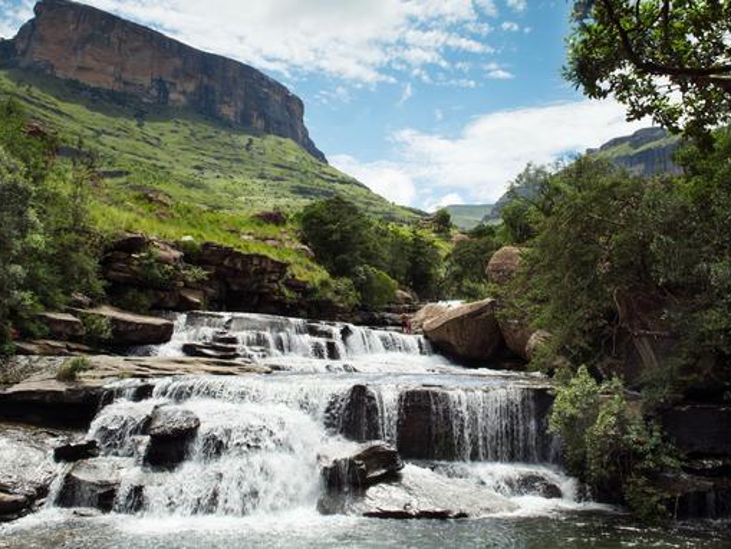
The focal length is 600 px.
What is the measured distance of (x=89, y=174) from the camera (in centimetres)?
3382

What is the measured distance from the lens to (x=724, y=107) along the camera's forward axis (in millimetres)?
10742

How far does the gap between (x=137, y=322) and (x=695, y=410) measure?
22086mm

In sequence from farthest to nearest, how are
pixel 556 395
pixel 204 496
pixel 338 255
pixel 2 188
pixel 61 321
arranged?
pixel 338 255 → pixel 61 321 → pixel 2 188 → pixel 556 395 → pixel 204 496

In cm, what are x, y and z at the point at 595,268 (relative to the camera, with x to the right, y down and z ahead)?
(797, -22, 2049)

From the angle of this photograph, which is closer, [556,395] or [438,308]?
[556,395]

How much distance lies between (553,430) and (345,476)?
230 inches

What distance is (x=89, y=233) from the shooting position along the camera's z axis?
29996 mm

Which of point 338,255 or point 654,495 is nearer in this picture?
point 654,495

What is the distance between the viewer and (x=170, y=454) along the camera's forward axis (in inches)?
609

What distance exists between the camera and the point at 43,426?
55.8 ft

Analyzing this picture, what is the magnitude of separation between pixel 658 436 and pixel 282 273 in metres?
28.0

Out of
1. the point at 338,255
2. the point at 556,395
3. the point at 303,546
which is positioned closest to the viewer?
the point at 303,546

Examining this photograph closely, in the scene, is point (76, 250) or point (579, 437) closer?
point (579, 437)

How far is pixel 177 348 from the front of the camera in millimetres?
27323

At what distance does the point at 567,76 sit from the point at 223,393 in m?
13.8

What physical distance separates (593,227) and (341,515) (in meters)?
13.1

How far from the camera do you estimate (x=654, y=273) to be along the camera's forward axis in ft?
61.8

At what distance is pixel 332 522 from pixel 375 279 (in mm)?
36606

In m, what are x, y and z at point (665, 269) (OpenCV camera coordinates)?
(9.09, -0.15, 17.81)

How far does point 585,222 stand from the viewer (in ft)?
68.8

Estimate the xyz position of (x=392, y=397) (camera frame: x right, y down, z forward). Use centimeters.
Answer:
(86, 381, 1865)

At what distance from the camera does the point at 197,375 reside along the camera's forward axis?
1973cm
